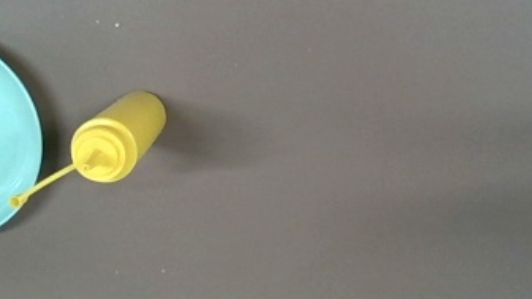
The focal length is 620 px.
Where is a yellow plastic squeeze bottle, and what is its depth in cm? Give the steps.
Position in the image: (114, 140)
Edge pixels: (73, 140), (115, 181)
Size in the image = √((115 − 73)² + (181 − 140)²) = 59 px
Real size ≈ 4.1 cm
Depth = focal length × real size / size in the image = 620 × 4.1 / 59 = 43.1 cm
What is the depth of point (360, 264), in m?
0.60
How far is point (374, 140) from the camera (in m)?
0.57
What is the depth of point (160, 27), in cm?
55.7
